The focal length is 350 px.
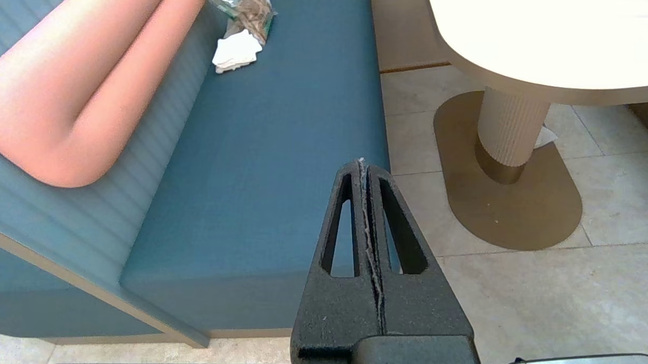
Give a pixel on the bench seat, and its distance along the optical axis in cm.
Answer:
(285, 150), 77.6 cm

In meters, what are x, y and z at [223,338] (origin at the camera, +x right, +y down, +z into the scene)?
(-0.279, 0.435, 0.965)

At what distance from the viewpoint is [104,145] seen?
0.605m

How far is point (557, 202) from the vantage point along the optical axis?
106.0 cm

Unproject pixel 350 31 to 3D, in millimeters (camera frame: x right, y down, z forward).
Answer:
(81, -450, 1045)

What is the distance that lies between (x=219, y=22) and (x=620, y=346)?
1450 millimetres

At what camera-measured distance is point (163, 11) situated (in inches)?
33.12

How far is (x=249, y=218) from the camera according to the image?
67.4 cm

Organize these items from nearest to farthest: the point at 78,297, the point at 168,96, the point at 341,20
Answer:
the point at 78,297 < the point at 168,96 < the point at 341,20

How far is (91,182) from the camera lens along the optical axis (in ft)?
1.947

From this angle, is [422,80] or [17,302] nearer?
[17,302]

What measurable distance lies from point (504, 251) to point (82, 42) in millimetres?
1121

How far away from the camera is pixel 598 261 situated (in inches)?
37.31

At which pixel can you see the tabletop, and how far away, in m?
(547,39), 0.380 m

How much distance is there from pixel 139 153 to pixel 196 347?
1.830ft

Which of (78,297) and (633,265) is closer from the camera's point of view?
(78,297)

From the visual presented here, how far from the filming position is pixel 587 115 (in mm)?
1298

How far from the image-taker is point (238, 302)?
71.7 cm

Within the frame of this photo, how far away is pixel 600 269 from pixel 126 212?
3.881ft
